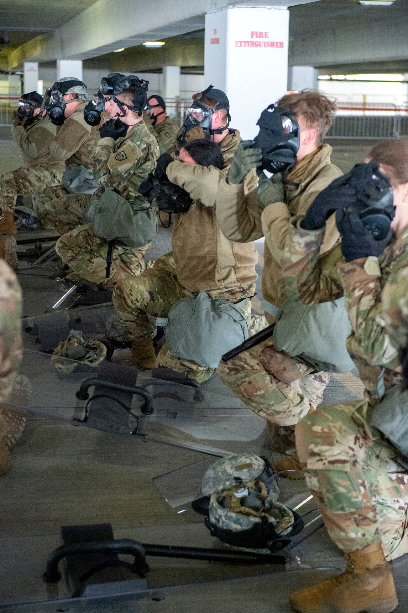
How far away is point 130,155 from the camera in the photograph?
15.4 feet

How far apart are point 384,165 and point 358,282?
1.20 ft

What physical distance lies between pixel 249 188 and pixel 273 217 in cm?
87

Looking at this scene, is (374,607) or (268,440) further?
(268,440)

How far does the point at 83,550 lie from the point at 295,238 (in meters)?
1.25

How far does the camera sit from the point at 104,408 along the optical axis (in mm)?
2870

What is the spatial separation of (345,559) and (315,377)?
1.01 meters

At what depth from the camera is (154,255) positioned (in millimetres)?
7271

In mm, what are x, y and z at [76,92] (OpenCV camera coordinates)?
(-1238, -2083, 6528)

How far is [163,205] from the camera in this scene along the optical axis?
11.9 ft

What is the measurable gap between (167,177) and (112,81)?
64.8 inches

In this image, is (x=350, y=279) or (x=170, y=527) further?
(x=170, y=527)

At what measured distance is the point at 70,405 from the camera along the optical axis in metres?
2.91

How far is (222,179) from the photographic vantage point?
305 centimetres

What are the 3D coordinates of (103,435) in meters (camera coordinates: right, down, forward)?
(-0.48, 0.61, 3.17)

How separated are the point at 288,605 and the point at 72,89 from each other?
5.55 meters

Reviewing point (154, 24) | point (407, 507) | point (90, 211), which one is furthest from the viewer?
point (154, 24)

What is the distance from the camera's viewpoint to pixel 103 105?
5.31m

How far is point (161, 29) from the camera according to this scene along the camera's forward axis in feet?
37.1

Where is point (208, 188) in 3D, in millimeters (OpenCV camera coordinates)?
(22, -603, 3417)

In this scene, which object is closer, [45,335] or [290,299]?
[290,299]

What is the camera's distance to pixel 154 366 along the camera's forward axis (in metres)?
4.13

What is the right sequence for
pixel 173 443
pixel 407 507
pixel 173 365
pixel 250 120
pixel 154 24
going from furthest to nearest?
pixel 154 24, pixel 250 120, pixel 173 365, pixel 173 443, pixel 407 507
